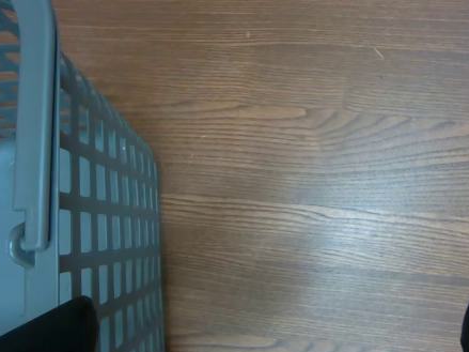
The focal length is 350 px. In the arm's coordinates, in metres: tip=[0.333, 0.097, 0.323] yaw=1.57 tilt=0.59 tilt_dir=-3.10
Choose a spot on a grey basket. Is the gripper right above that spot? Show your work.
Grey basket: pixel (46, 204)
Going straight down, the gripper lands at: (283, 258)
Error right in the image ≈ -0.109 m
Error up in the image ≈ 0.037 m
Image right, in the arm's axes = (cos(yaw), sin(yaw)) = (cos(1.57), sin(1.57)) = (0.001, 1.000)
Image up, in the arm's axes = (-sin(yaw), cos(yaw)) = (-1.000, 0.001)
Move = error right * image right + error up * image up = -0.109 * (0.001, 1.000) + 0.037 * (-1.000, 0.001) = (-0.037, -0.109) m
Goal = tip + move = (0.333, 0.097) + (-0.037, -0.109) = (0.296, -0.012) m
Distance to move = sqrt((-0.037)^2 + (-0.109)^2) = 0.115 m
Lined up (within 0.02 m)? 0.115 >= 0.02, so no
